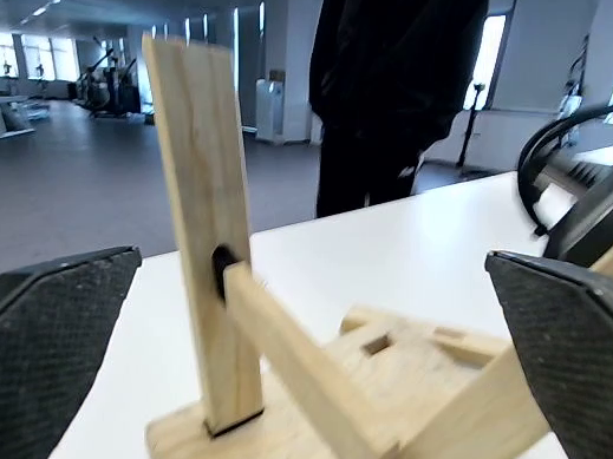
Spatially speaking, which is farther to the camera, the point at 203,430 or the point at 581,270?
the point at 203,430

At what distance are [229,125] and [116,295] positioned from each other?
11.5 centimetres

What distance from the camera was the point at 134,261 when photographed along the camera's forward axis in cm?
9.8

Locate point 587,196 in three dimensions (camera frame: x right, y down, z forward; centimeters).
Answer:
(11.8, -1.4, 14.7)

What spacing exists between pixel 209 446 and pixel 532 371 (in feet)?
0.701

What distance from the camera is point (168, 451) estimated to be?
222 mm

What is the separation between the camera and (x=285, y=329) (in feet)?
0.494

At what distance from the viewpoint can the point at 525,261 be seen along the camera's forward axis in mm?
79

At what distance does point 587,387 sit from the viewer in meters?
0.059

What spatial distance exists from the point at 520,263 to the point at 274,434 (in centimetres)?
21.0

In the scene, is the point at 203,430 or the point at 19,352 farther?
the point at 203,430

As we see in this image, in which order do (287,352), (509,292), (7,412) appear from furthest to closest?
(287,352)
(509,292)
(7,412)

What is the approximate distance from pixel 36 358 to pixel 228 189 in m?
0.134

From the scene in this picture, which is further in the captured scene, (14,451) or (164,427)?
(164,427)

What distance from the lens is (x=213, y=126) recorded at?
17.6cm

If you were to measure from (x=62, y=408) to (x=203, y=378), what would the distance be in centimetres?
15.8

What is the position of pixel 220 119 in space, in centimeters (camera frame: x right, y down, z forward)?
(-4.2, -5.3, 17.8)

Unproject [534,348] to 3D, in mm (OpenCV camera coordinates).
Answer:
(49, 26, 74)

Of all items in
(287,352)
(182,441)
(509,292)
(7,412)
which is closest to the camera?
(7,412)

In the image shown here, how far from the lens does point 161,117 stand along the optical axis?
16.2 cm

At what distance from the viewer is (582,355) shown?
60 mm

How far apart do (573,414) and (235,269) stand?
0.151 m

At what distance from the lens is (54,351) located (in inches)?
2.65
